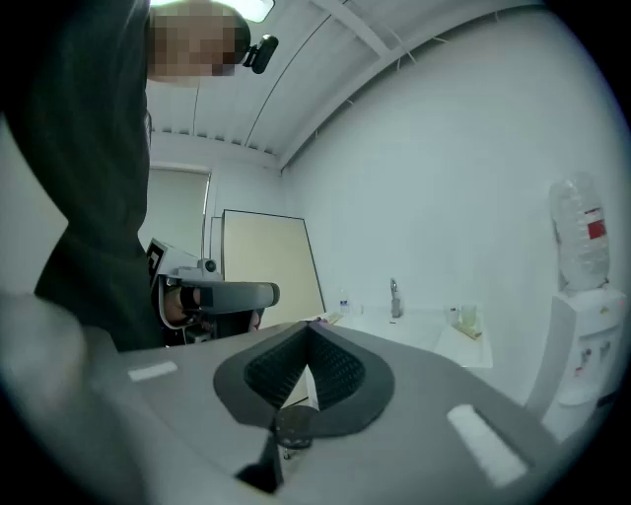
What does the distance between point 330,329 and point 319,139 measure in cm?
203.3

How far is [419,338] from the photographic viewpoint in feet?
2.144

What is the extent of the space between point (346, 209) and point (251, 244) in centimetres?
91.5

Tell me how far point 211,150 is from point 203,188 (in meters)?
0.568

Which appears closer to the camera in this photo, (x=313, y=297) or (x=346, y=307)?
(x=346, y=307)

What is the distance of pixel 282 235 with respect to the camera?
1.537m

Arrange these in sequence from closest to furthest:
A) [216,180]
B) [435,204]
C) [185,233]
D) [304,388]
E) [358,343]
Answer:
[358,343], [435,204], [304,388], [185,233], [216,180]

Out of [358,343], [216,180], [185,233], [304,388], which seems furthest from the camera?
[216,180]

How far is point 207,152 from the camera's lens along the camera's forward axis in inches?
58.95

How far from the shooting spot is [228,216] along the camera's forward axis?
4.200 feet

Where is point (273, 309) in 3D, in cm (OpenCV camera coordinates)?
(-34.2, 50.9, 121.8)

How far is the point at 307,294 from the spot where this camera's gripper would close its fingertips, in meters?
1.392

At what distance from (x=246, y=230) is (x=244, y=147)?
1.426m

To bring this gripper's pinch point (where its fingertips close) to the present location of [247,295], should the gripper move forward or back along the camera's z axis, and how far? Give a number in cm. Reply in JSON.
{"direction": "forward", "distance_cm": 2.9}

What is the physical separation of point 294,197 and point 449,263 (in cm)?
181.0

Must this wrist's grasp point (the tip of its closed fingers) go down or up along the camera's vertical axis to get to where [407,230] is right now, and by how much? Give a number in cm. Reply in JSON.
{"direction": "up", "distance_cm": 18.4}

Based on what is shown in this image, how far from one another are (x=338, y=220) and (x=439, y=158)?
914 millimetres

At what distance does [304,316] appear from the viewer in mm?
1343

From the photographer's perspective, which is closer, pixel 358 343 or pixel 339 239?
pixel 358 343

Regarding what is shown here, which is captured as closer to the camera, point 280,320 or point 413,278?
point 413,278

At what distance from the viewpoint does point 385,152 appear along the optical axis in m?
0.962

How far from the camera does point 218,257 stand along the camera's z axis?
133.7 cm

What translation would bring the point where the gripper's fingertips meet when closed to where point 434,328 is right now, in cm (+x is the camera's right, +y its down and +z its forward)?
(64.9, 36.3, 50.0)

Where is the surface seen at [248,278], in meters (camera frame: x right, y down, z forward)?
(-0.545, 0.240, 1.198)

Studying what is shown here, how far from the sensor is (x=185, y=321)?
14.0cm

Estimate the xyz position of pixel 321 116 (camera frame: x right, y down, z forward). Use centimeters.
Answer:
(9.9, -150.1, 134.1)

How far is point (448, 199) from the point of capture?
66.5cm
